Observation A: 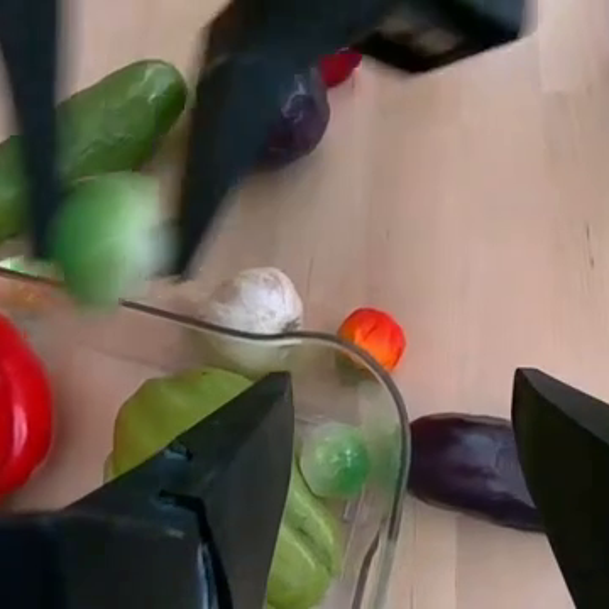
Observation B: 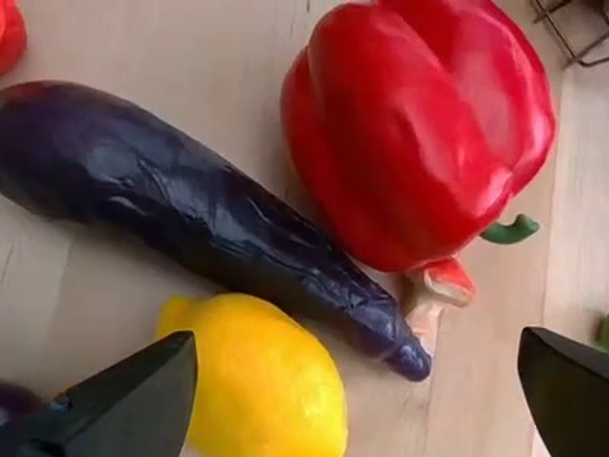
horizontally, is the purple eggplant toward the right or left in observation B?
Left.
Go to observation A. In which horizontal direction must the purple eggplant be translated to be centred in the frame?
Left.
